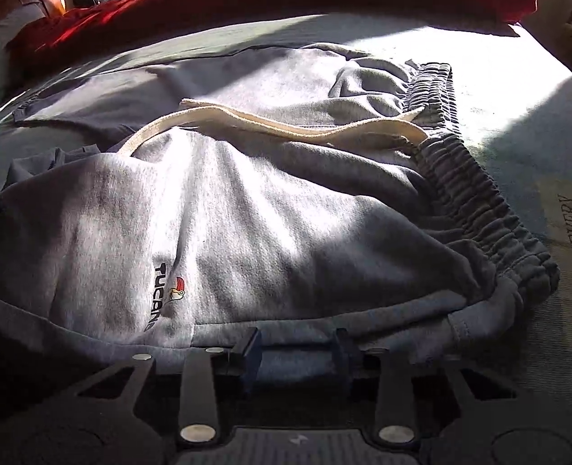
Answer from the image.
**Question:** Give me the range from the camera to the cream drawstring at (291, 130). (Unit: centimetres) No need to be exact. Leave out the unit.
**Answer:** 26

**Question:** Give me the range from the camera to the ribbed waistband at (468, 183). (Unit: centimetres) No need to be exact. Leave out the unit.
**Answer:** 19

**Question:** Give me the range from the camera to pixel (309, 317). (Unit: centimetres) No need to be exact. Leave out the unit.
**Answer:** 17

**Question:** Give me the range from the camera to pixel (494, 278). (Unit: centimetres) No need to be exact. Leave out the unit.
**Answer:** 15

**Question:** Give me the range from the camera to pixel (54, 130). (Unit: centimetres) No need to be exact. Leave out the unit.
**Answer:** 43

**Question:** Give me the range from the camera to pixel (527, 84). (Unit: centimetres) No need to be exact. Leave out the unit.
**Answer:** 35

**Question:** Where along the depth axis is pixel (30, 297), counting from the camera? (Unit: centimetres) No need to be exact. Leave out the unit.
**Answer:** 18

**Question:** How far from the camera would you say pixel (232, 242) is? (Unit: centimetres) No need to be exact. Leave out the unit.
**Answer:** 20

